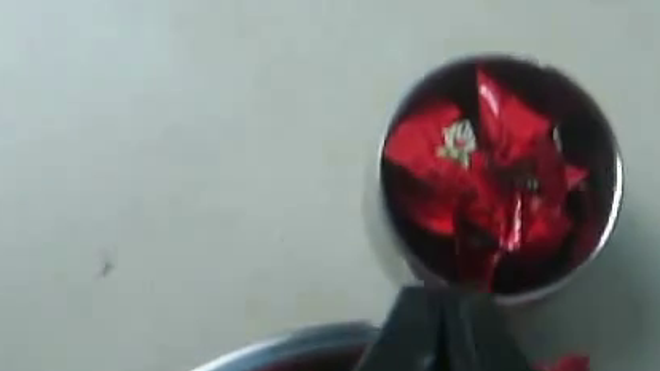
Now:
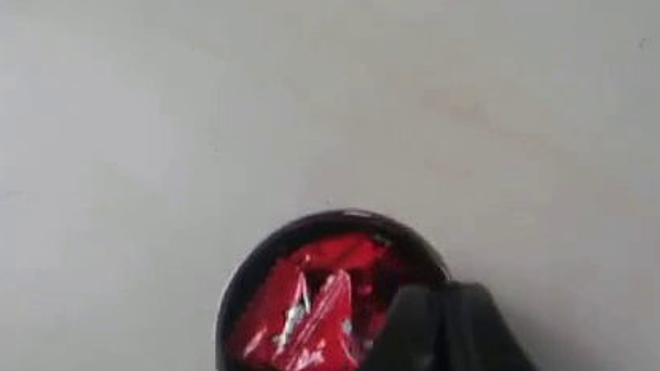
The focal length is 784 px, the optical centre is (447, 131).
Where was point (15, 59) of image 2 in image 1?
out of view
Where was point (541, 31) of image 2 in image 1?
out of view
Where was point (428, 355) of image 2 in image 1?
on the gripper
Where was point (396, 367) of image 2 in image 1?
on the gripper
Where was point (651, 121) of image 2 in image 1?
out of view
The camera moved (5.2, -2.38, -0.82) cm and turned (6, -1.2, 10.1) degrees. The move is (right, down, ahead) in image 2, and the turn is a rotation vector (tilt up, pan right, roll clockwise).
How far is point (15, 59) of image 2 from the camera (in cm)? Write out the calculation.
Same point in image 1: out of view, so can't triangulate
Depth ~ 32.2 cm
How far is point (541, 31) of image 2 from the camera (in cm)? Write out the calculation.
Same point in image 1: out of view, so can't triangulate
Depth ~ 33.2 cm
